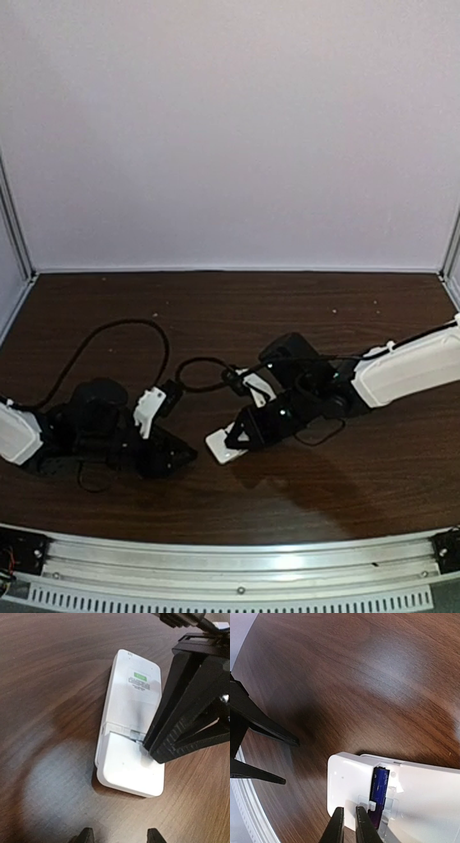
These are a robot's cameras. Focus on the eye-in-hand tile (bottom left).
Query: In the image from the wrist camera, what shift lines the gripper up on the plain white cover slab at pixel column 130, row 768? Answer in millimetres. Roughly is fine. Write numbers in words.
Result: seven millimetres to the right and nineteen millimetres up
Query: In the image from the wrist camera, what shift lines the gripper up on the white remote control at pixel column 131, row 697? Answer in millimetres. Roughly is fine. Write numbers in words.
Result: ten millimetres to the right and fifty-eight millimetres up
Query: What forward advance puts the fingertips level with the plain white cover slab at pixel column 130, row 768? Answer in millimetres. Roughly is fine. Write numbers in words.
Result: forty-three millimetres
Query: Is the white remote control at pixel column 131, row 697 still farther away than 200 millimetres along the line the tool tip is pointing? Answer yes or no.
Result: no
